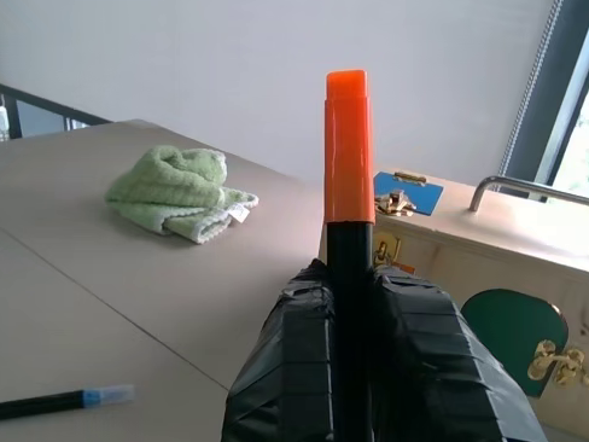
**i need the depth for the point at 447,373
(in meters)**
Roughly 0.060 m from the viewpoint.

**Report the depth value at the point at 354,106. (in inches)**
4.2 in or so.

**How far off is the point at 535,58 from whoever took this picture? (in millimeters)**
The camera is 674 mm from the point at 535,58.

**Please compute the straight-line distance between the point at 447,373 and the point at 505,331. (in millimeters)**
Roughly 305 mm in a straight line.

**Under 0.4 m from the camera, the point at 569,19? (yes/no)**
no

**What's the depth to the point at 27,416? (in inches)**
Around 11.9 in.

